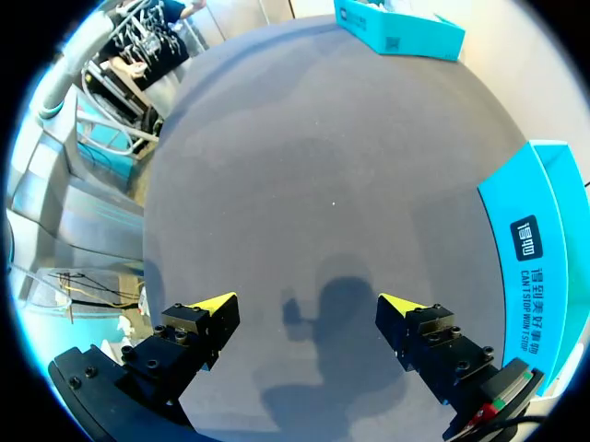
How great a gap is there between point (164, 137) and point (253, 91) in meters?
0.276

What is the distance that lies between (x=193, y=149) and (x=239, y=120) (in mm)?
117

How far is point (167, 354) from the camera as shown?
0.142 feet

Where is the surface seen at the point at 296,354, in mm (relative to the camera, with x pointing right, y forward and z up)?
(-16, 217, -170)

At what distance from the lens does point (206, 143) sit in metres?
0.332

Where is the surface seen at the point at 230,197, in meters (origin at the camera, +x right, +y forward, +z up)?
(-0.122, 0.287, 0.046)

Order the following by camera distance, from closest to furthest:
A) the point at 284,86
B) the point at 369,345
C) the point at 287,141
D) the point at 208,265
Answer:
the point at 369,345 → the point at 208,265 → the point at 287,141 → the point at 284,86

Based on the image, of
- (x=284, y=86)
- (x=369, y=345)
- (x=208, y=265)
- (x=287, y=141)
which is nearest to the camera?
(x=369, y=345)

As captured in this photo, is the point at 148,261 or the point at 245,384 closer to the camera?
the point at 245,384

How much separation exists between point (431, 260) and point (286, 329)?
212 millimetres

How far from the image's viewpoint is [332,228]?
249 millimetres

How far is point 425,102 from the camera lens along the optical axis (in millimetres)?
272

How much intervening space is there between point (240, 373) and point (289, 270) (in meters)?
0.187

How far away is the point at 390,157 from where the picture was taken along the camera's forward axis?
0.846ft

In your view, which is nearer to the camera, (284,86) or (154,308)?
(154,308)

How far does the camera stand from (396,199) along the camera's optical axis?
0.795ft

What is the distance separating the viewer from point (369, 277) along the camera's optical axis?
227 millimetres

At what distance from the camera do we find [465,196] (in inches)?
8.79

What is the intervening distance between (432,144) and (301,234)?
0.850ft

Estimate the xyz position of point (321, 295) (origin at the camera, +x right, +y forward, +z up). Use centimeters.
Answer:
(1.6, 23.2, -8.6)

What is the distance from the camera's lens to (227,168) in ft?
0.993

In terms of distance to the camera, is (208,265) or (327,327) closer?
(327,327)

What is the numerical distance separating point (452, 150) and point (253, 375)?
0.478m
